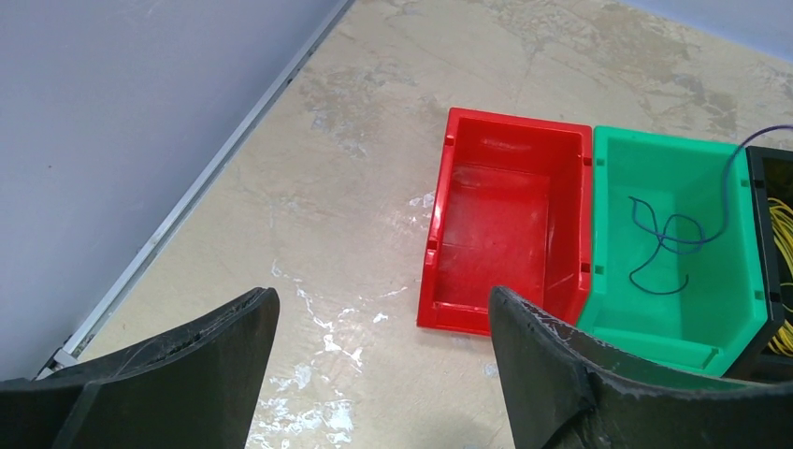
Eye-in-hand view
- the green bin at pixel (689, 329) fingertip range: 319 millimeters
